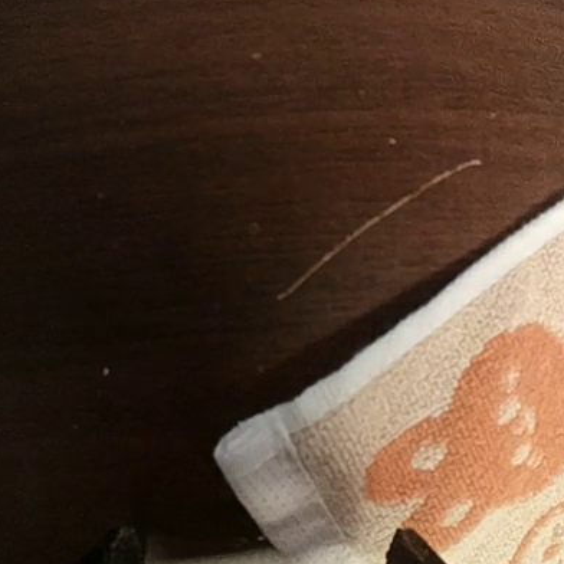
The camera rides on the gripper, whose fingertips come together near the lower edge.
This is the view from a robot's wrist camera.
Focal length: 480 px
- up or down in the cam view to aim at the towel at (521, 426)
- Up
- Work out how far left or right the towel is from the claw.
- Right: 6.5 cm
- How far past the fingertips, in the pointing direction, is the towel?
- 2.2 cm
